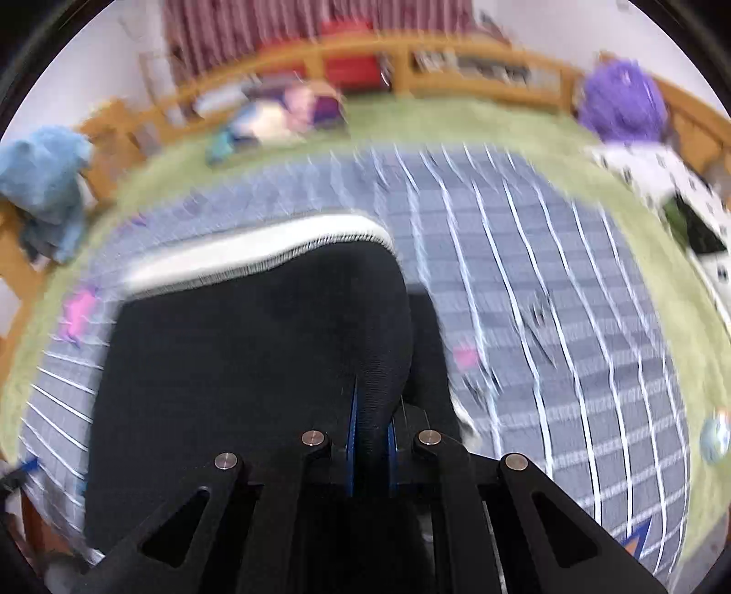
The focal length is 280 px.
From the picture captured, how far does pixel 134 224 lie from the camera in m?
0.428

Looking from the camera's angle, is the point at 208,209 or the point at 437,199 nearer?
the point at 437,199

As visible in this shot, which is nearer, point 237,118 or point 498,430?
point 498,430

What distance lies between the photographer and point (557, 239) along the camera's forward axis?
10.73 inches

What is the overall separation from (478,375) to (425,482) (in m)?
0.150

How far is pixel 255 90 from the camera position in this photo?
128.4 cm

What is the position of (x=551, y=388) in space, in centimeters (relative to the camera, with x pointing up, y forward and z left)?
(-6.0, 18.1, -14.1)

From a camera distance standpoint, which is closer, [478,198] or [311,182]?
[478,198]

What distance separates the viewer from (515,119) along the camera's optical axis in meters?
0.631

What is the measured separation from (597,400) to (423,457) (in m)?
0.196

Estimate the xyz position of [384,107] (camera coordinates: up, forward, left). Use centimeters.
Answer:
(59.5, 66.6, -4.1)

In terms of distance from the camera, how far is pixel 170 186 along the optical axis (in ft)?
1.778

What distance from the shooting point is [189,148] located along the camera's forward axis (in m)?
0.710

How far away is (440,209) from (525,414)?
0.254 m

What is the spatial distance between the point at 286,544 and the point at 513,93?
1.208m

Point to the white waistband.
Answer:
(256,251)

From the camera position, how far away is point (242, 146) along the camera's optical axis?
544 mm

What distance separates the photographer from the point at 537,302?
23.3cm

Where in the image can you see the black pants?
[256, 366]
